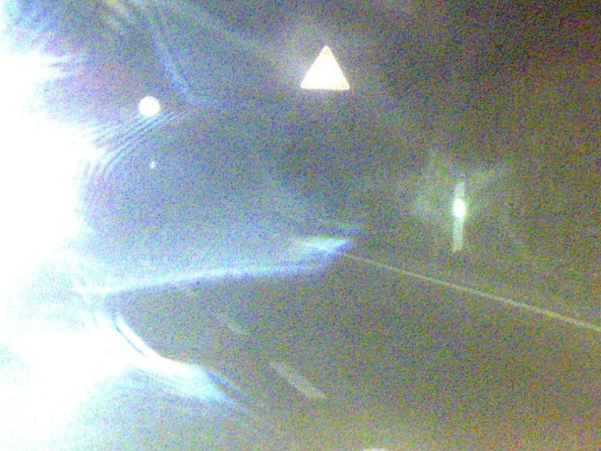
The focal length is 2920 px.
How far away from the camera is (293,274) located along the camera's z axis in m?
50.5

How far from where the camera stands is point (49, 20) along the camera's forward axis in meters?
31.9

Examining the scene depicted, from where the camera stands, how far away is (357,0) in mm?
50348

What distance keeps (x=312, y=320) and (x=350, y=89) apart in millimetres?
4008

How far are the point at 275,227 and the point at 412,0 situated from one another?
14.9 ft

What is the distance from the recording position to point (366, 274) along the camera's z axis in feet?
166

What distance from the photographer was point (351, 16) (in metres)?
50.4

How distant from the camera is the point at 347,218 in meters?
50.4

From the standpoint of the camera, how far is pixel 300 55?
5039cm

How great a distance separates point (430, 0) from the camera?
50.3 m

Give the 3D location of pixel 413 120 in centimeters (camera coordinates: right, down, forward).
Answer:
(193, -179, 5038)

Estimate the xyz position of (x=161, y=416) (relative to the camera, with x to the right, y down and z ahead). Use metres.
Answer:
(-0.79, 1.08, 16.59)

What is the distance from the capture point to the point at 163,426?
1620 cm

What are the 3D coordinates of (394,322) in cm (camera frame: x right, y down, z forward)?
(162, 167, 5044)
